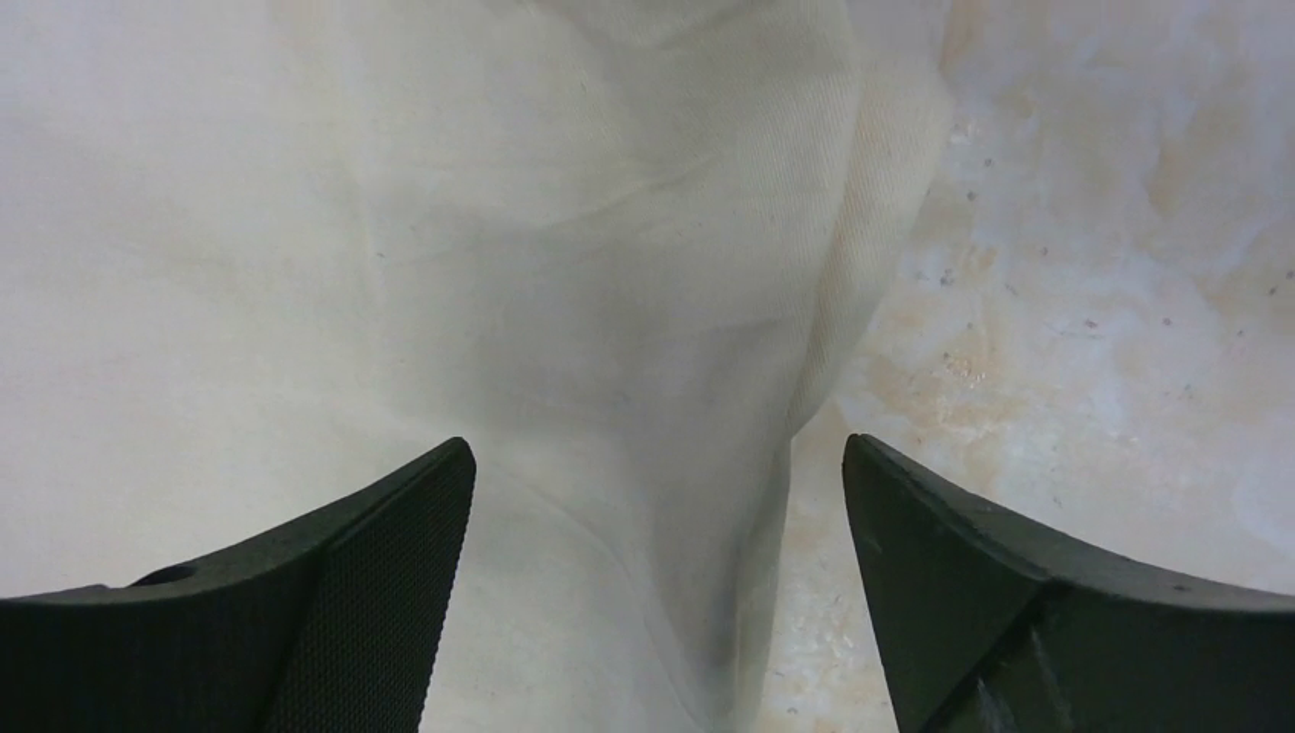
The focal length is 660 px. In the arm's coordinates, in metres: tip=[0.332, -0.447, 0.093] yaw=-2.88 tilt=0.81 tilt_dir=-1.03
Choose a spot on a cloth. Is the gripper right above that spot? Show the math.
Cloth: pixel (397, 225)
Going straight down, the gripper lands at: (718, 405)
Offset right in the image: about -0.115 m
Offset up in the image: about 0.061 m
Image right, in the arm's axes = (cos(yaw), sin(yaw)) = (cos(-2.88), sin(-2.88)) = (-0.966, -0.259)
Image up, in the arm's axes = (-sin(yaw), cos(yaw)) = (0.259, -0.966)
Move = offset right * image right + offset up * image up = -0.115 * (-0.966, -0.259) + 0.061 * (0.259, -0.966) = (0.127, -0.029) m
New position = tip + move = (0.332, -0.447) + (0.127, -0.029) = (0.459, -0.476) m
Distance to move = sqrt(0.127^2 + (-0.029)^2) = 0.130 m
Lined up (within 0.02 m)? 0.130 >= 0.02, so no
